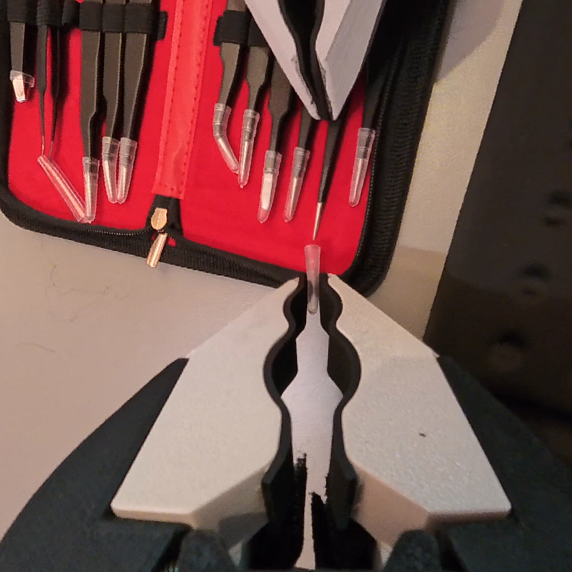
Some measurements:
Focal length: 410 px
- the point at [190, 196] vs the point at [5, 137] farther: the point at [5, 137]
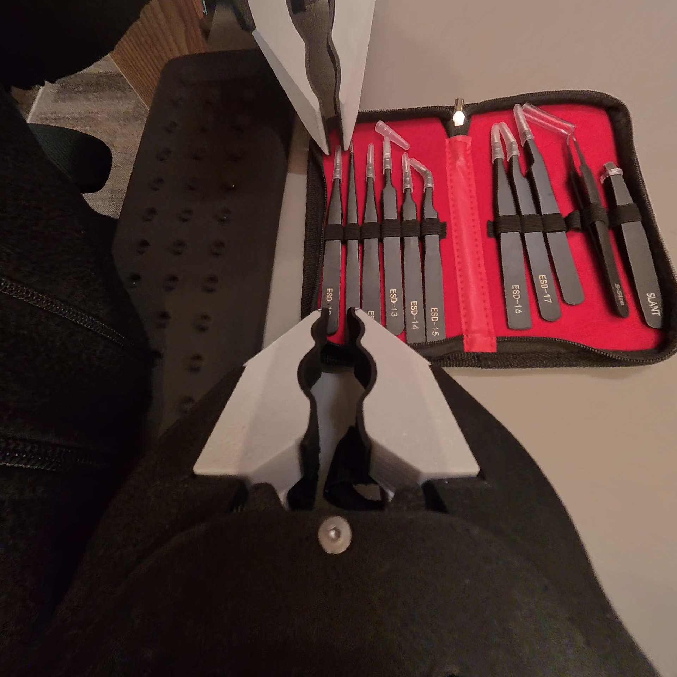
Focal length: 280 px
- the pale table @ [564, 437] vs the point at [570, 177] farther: the point at [570, 177]
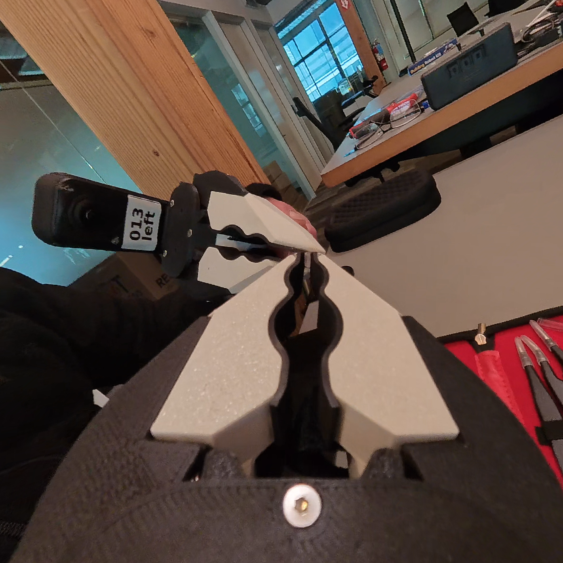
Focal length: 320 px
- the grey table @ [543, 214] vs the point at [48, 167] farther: the point at [48, 167]
